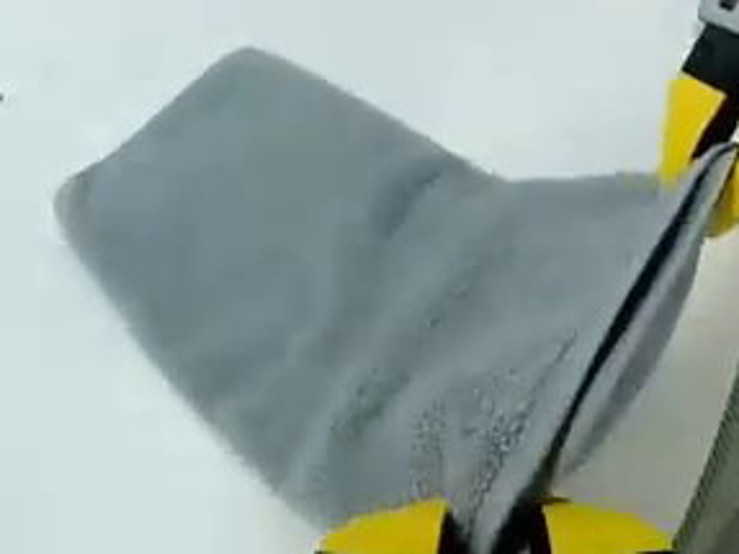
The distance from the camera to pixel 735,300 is 9.5 inches.
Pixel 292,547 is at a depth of 8.0 inches.
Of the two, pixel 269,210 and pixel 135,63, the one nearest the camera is pixel 269,210.
